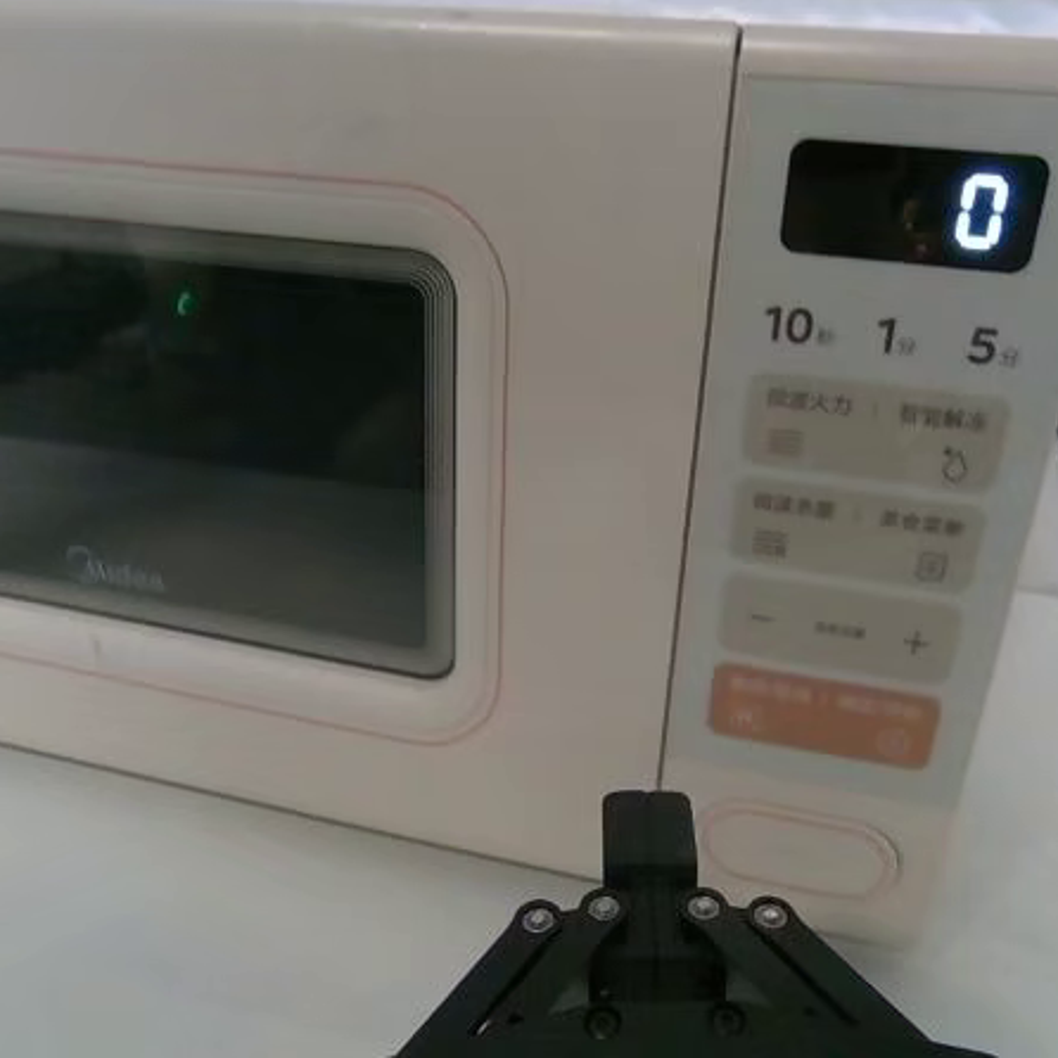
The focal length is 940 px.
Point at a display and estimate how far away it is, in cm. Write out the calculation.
Location: (914, 207)
Edges: (786, 193), (1039, 216)
Span in the image = √((1039 - 786)² + (216 - 193)²) = 254 px
Actual span ≈ 5.2 cm
Distance = focal length · actual span / span in the image = 940 · 5.2 / 254 = 19.2 cm
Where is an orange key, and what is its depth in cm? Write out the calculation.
Location: (826, 712)
Edges: (712, 697), (932, 735)
Span in the image = √((932 - 712)² + (735 - 697)²) = 223 px
Actual span ≈ 5.8 cm
Distance = focal length · actual span / span in the image = 940 · 5.8 / 223 = 24.4 cm
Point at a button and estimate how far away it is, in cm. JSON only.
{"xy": [798, 852], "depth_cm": 26.4}
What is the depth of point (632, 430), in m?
0.231
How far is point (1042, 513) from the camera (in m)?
0.512
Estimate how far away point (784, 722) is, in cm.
25.0
